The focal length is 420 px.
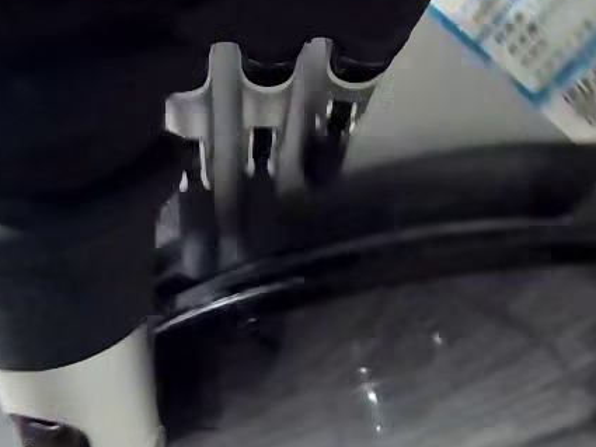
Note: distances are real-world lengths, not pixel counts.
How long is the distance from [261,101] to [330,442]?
0.639ft

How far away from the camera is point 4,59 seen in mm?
38

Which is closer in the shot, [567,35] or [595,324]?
[567,35]

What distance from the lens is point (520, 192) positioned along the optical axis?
14.1 centimetres

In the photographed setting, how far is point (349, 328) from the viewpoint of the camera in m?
0.158

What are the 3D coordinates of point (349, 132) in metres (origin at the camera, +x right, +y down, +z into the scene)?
(0.013, -0.024, 0.116)

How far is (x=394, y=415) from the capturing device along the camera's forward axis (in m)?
0.210

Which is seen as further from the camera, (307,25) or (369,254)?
(369,254)

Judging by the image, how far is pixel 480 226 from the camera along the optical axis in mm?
148

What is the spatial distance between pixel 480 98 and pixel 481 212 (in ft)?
0.147

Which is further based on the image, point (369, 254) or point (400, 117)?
point (369, 254)

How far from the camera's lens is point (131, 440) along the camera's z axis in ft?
0.240

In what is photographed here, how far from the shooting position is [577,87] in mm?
117

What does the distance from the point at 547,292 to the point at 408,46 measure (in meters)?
0.117

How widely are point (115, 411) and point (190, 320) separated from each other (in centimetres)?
7.3

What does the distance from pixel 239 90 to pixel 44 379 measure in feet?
0.268

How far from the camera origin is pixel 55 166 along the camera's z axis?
48 millimetres

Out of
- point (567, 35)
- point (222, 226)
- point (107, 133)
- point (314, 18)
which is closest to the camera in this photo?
point (107, 133)

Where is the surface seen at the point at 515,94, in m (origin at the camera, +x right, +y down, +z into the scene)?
(0.054, -0.032, 0.115)

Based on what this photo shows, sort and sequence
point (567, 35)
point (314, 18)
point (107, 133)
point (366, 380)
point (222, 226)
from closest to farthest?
point (107, 133) < point (314, 18) < point (567, 35) < point (222, 226) < point (366, 380)

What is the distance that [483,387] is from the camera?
0.668ft

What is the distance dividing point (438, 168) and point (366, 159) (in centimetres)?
2.1

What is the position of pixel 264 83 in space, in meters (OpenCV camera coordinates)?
(-0.008, -0.034, 0.105)
